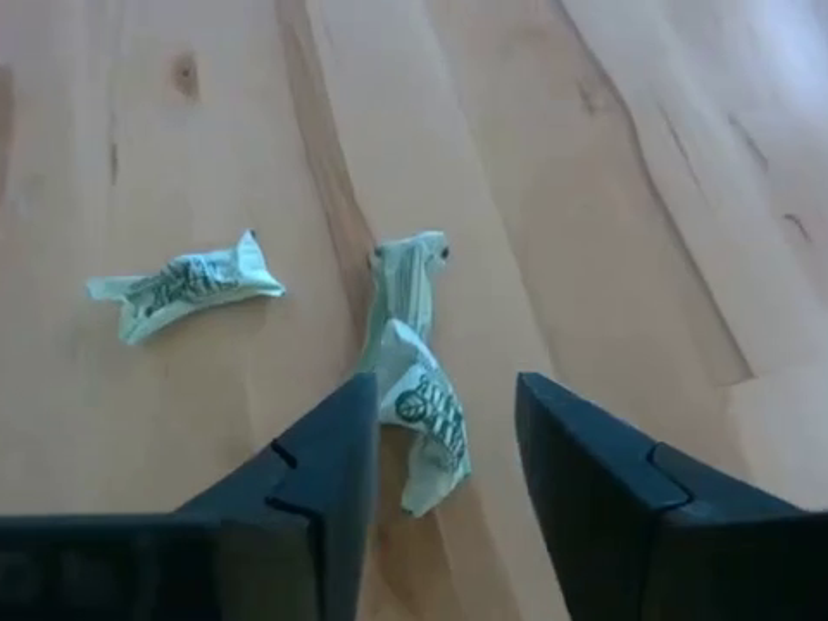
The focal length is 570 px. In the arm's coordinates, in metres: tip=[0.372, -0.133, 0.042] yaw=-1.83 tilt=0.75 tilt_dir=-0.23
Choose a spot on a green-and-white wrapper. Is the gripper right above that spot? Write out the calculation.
Green-and-white wrapper: pixel (223, 276)
Where the gripper would land: (450, 435)
Error right in the picture ≈ -0.064 m
Error up in the picture ≈ 0.046 m
Picture right, in the arm's axes = (cos(yaw), sin(yaw)) = (cos(-1.83), sin(-1.83)) = (-0.256, -0.967)
Picture up, in the arm's axes = (-sin(yaw), cos(yaw)) = (0.967, -0.256)
Move = error right × picture right + error up × picture up = -0.064 × (-0.256, -0.967) + 0.046 × (0.967, -0.256) = (0.061, 0.050) m
Goal = tip + move = (0.372, -0.133) + (0.061, 0.050) = (0.433, -0.083) m
Distance to move = √(0.061² + 0.050²) = 0.079 m
Lined up (within 0.02 m)? 0.079 ≥ 0.02, so no
